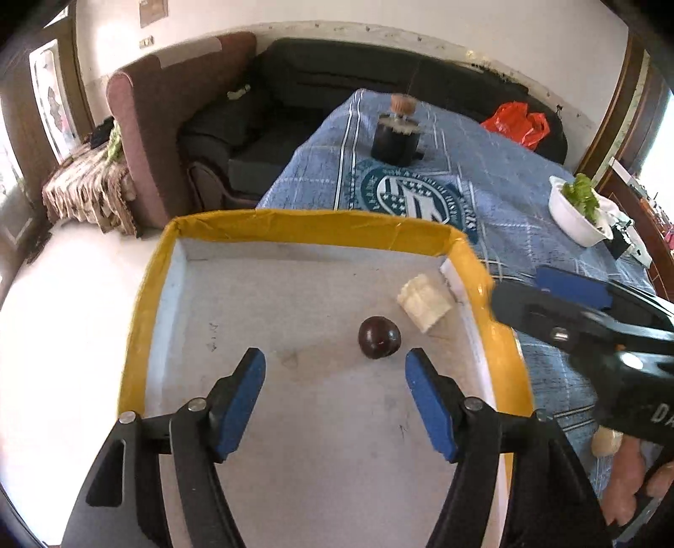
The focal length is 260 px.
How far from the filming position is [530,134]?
26.44 inches

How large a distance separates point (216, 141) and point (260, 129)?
263mm

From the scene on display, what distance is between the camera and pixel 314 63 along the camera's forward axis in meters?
1.013

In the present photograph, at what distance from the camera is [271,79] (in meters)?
1.077

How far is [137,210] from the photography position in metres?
1.053

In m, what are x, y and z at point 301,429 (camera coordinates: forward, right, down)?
(0.133, -0.020, 0.085)

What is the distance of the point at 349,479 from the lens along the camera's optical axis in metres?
0.120

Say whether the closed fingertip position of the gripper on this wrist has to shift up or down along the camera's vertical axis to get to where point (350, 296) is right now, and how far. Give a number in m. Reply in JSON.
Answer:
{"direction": "up", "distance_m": 0.026}

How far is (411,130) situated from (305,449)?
0.345 meters

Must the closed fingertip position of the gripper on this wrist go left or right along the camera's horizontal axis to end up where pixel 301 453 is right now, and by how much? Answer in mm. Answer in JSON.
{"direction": "left", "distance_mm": 20}

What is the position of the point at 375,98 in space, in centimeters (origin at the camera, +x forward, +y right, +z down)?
(42.8, 7.9, -38.0)

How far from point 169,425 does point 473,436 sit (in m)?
0.097

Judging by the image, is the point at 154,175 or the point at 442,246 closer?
the point at 442,246

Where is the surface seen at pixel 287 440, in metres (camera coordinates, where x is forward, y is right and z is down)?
(0.129, -0.028, 0.090)

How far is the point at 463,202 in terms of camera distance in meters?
0.278

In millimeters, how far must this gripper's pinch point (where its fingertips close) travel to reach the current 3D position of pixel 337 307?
53

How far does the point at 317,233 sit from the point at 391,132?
19.4cm

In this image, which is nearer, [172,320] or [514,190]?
[172,320]

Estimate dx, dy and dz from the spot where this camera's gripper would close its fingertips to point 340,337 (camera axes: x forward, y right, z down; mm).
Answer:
(38, 3, 0)

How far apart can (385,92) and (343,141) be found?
1.124 meters

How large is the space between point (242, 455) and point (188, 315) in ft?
0.327

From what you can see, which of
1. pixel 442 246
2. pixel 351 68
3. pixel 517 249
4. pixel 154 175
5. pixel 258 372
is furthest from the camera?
pixel 351 68

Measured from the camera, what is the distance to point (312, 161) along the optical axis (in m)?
0.281

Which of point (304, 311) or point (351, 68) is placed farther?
point (351, 68)

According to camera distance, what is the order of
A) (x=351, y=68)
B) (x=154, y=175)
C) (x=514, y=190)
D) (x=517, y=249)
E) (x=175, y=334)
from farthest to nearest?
1. (x=351, y=68)
2. (x=154, y=175)
3. (x=514, y=190)
4. (x=517, y=249)
5. (x=175, y=334)

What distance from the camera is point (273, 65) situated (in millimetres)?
1027

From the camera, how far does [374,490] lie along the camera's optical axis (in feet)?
0.382
